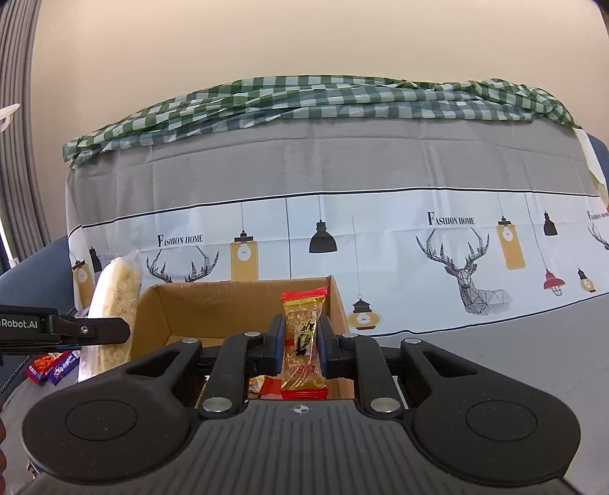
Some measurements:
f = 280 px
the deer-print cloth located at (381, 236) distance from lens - 0.569m
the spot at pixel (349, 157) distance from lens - 0.581m
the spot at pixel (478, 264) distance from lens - 0.527m
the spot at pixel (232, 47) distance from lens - 0.636m
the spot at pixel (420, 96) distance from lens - 0.562m
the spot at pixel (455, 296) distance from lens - 0.500m
